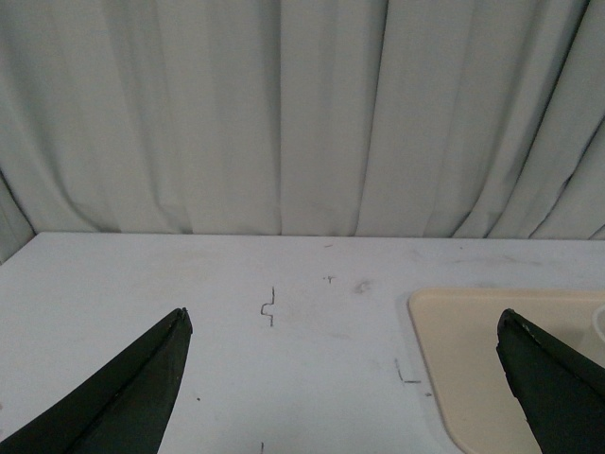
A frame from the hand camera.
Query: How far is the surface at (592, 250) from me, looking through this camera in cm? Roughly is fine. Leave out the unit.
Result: 59
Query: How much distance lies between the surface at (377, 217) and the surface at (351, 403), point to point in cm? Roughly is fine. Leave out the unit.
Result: 30
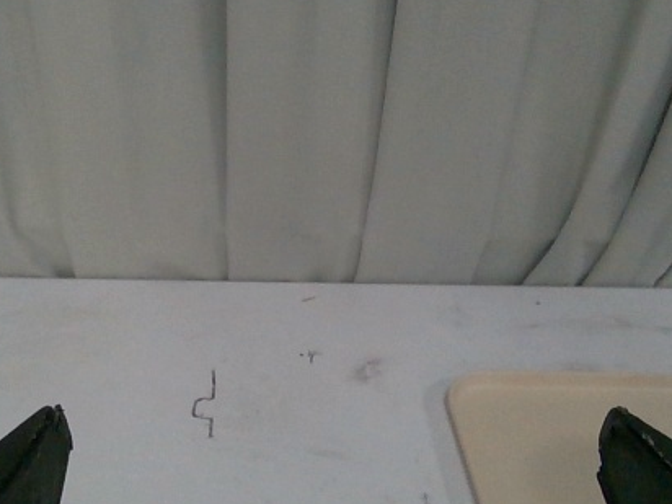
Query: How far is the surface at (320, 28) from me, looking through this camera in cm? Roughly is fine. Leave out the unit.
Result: 46
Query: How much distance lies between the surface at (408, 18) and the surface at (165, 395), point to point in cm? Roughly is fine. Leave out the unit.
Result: 32
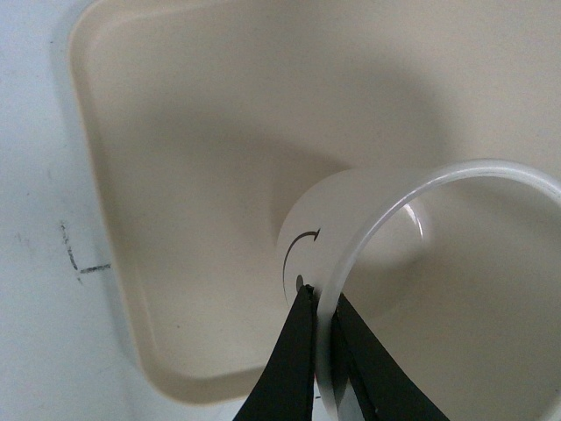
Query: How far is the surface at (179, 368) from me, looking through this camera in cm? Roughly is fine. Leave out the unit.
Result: 19
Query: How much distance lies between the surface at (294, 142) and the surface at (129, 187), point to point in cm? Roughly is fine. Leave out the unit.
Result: 9
